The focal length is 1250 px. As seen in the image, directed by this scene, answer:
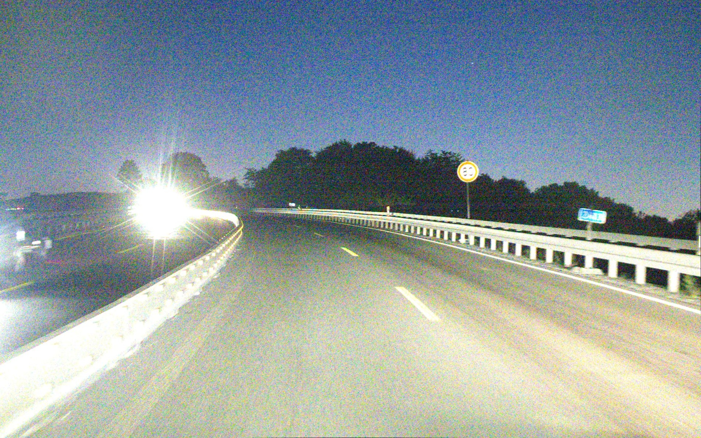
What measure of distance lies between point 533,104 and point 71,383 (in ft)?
120

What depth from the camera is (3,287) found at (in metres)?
20.6

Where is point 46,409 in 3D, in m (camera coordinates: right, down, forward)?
(-1.99, 1.28, 8.28)

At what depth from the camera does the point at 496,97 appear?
1766 inches

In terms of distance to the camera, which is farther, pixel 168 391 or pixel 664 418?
pixel 168 391

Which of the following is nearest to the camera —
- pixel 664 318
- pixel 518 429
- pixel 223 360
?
pixel 518 429

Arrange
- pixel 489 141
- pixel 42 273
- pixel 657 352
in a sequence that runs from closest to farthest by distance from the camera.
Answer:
pixel 657 352
pixel 42 273
pixel 489 141

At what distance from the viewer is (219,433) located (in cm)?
810

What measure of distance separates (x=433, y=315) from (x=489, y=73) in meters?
29.4

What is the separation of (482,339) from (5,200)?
44.0ft

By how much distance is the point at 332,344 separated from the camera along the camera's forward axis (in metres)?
13.0

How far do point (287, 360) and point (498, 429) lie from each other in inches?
150

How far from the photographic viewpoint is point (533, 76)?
4484cm

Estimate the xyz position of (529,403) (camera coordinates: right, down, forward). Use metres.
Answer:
(1.37, 1.42, 9.45)

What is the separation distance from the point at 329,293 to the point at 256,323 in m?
4.84

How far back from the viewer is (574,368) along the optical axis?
11.3 m

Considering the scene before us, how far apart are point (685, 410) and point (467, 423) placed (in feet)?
5.86

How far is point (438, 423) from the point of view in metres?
8.45

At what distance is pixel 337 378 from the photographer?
10.5 meters

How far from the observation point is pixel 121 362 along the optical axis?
36.6 ft

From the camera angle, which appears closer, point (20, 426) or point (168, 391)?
point (20, 426)

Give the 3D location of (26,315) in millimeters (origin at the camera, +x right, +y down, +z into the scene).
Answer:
(-4097, 1276, 15942)

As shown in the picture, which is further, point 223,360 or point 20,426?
point 223,360
